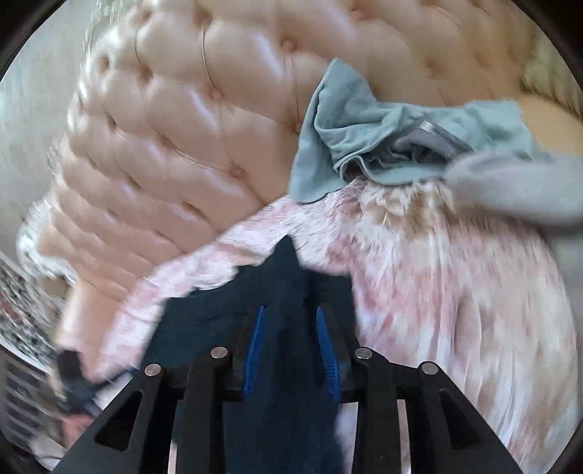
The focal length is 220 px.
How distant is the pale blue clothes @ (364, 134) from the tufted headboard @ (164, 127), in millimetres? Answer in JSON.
{"estimate_mm": 343}
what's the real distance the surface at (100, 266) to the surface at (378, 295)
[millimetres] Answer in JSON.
{"estimate_mm": 901}
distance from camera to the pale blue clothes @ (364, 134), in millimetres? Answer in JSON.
{"estimate_mm": 247}
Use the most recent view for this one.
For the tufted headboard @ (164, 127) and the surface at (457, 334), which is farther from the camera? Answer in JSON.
{"estimate": "tufted headboard @ (164, 127)"}
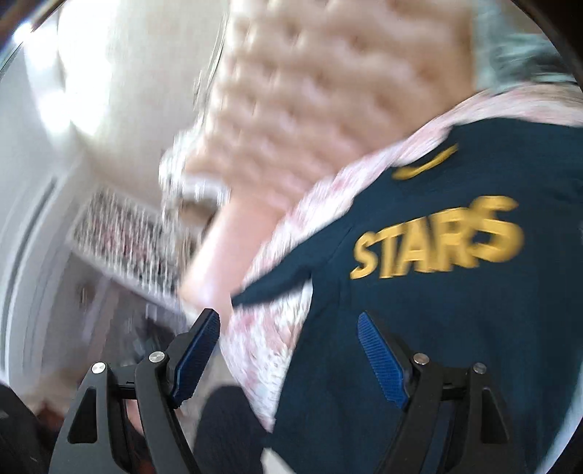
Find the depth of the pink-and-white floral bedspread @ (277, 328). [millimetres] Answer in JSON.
{"estimate_mm": 385}
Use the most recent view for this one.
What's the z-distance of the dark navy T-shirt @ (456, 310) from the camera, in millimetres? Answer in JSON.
{"estimate_mm": 138}
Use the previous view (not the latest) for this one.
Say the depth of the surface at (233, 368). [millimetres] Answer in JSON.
{"estimate_mm": 72}
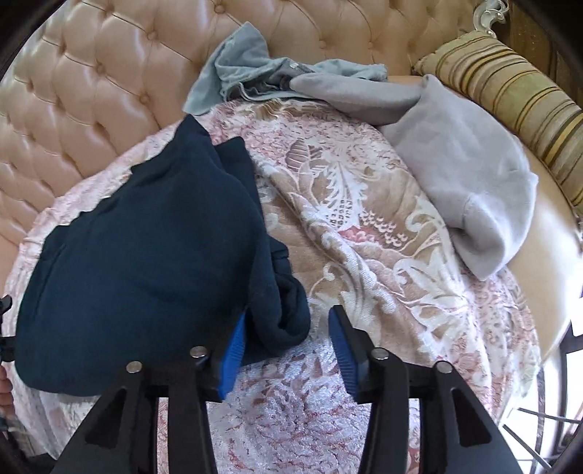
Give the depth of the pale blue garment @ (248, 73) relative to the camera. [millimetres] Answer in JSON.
{"estimate_mm": 284}
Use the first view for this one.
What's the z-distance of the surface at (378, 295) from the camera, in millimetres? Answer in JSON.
{"estimate_mm": 167}
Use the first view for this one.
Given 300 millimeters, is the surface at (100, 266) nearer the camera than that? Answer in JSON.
{"estimate": false}
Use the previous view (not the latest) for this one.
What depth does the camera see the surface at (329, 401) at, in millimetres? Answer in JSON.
{"estimate_mm": 199}
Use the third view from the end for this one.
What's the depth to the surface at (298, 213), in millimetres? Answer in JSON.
{"estimate_mm": 307}
